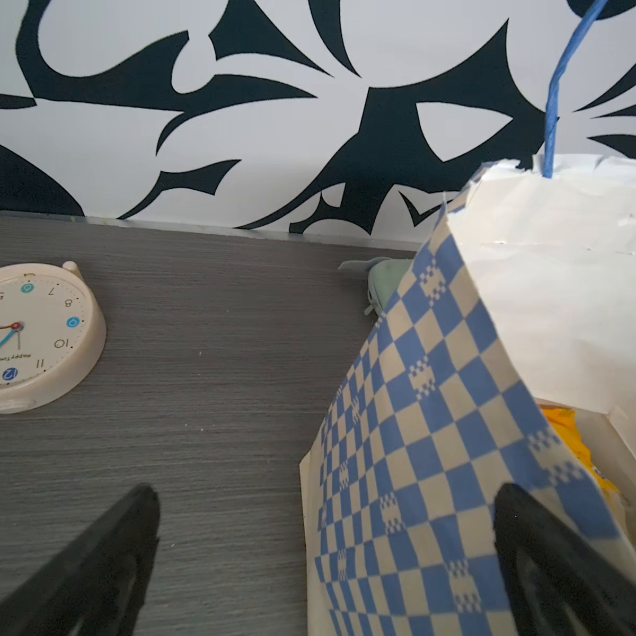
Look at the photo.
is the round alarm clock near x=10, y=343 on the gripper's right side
no
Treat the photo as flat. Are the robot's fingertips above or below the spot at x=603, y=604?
above
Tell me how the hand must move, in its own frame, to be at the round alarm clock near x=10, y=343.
left 0.265 m, down 0.077 m, forward 0.201 m
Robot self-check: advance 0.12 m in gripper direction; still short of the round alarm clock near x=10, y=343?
yes
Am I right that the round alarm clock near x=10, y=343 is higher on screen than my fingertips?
yes
